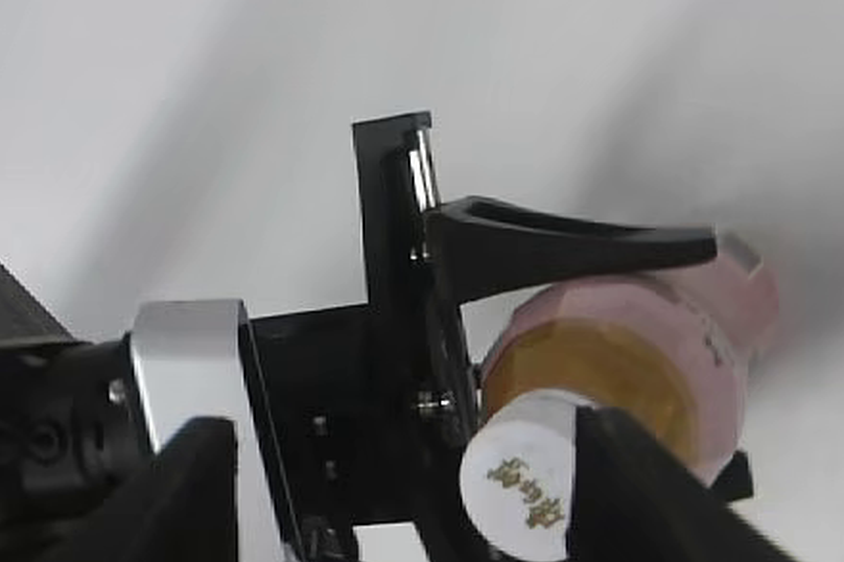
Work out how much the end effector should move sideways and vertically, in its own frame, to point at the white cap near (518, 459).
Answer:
Right: 2.2 centimetres / down: 3.0 centimetres.
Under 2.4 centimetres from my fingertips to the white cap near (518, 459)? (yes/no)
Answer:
No.
